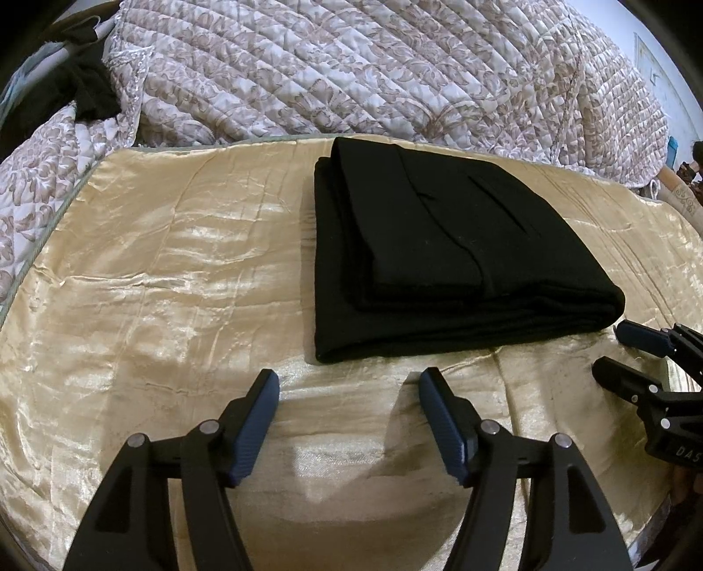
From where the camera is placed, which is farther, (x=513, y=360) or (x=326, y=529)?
(x=513, y=360)

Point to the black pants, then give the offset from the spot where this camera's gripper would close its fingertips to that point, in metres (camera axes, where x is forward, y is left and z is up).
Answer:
(444, 251), offset (-0.011, -0.046, 0.059)

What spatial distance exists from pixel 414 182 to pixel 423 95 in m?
0.263

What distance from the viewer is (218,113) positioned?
28.3 cm

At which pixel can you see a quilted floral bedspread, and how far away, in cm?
(352, 75), 28.0 cm

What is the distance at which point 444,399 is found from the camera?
0.088 m

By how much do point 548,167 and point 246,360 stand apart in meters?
0.502

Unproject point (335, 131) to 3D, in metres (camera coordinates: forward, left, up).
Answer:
(0.333, 0.017, 0.244)

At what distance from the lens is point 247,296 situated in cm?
15.5

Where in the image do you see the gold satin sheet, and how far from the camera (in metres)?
(176, 272), 0.161 metres

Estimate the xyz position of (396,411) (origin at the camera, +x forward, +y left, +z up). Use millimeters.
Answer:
(108, -21, -47)

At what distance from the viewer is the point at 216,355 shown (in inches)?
5.04

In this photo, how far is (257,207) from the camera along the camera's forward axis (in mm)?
214

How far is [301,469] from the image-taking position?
9.1 centimetres

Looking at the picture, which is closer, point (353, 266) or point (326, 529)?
point (326, 529)

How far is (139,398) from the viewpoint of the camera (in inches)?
4.06

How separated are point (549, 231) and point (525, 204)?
0.034m

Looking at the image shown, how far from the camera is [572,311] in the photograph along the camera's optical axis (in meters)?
0.116

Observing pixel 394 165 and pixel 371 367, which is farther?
pixel 394 165

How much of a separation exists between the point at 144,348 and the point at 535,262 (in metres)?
0.225
